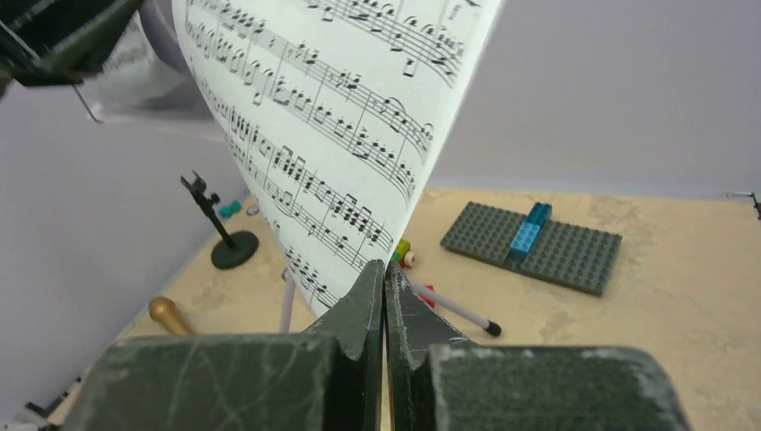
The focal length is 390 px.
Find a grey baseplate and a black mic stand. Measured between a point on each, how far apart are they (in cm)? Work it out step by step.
Grey baseplate: pixel (569, 260), depth: about 64.6 cm
Black mic stand: pixel (236, 247), depth: about 90.7 cm
Difference in the image plane: about 65.5 cm
Depth difference = 90.7 - 64.6 = 26.1 cm
Distance = sqrt(difference in the image plane^2 + depth difference^2) = sqrt(65.5^2 + 26.1^2) = 70.5 cm
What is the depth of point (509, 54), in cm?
68.7
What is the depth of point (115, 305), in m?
0.85
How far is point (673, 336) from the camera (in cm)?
53.4
